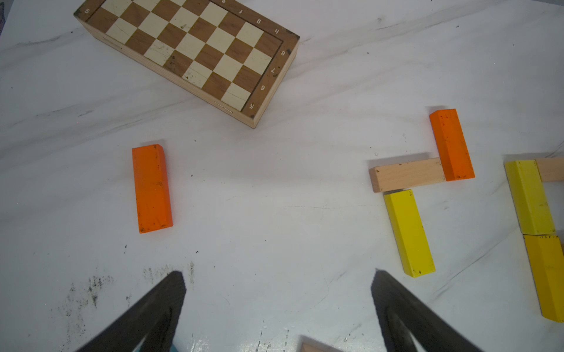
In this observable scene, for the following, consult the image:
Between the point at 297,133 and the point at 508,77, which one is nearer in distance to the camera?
the point at 297,133

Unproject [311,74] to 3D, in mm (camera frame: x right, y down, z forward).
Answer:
(44, -126, 273)

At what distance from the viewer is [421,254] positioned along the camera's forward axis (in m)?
0.22

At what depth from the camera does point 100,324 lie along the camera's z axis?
0.656ft

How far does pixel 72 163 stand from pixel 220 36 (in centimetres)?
22.0

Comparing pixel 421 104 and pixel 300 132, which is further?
pixel 421 104

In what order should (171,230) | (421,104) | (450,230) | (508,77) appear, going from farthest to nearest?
(508,77) > (421,104) > (450,230) > (171,230)

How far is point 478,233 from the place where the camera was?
0.818 ft

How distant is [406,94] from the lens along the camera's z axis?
0.916ft

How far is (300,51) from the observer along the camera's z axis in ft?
0.92

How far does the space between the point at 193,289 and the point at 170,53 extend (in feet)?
0.82

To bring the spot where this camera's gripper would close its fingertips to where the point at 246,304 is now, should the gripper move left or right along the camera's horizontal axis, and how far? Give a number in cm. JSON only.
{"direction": "left", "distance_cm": 3.6}

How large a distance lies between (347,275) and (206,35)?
314 mm

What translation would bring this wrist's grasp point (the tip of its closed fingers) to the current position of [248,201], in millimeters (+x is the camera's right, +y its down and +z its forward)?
(-37, -17, 139)

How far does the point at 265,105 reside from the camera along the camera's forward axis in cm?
24.8

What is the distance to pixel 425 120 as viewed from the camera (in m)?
0.27

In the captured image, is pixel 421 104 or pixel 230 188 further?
pixel 421 104

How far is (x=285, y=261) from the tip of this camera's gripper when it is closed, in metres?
0.14

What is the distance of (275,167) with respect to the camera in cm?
24.5

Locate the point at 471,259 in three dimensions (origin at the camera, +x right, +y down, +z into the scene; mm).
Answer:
(235, 101, 242)

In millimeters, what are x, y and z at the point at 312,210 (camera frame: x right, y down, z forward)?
(40, 44, 239)

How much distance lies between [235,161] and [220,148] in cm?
2.4

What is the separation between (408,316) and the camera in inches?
2.82

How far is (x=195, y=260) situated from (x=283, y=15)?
0.33 m

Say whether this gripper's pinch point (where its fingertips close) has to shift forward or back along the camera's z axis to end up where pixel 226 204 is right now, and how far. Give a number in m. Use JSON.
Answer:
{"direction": "forward", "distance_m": 0.137}

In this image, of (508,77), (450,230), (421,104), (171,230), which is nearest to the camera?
(171,230)

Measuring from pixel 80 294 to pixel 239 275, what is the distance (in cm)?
16.2
